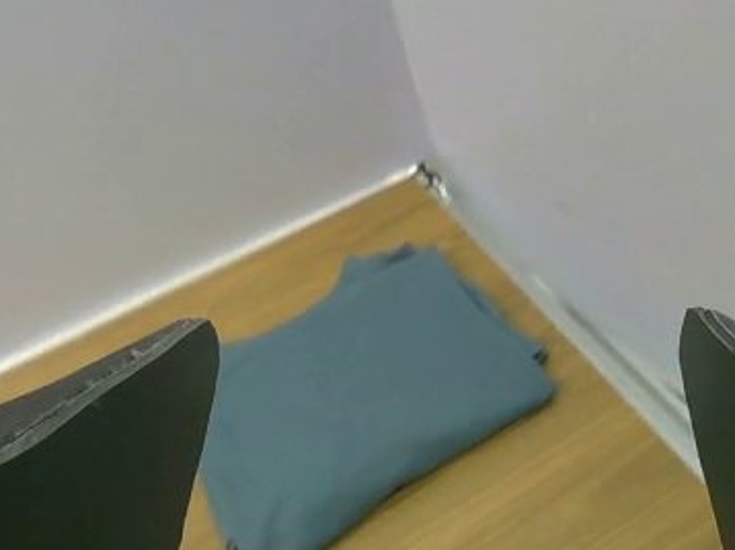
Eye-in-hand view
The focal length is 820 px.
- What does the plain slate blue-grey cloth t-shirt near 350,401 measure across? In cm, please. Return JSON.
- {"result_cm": 26.1}
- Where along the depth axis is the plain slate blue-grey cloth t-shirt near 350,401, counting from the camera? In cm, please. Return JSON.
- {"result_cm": 62.1}
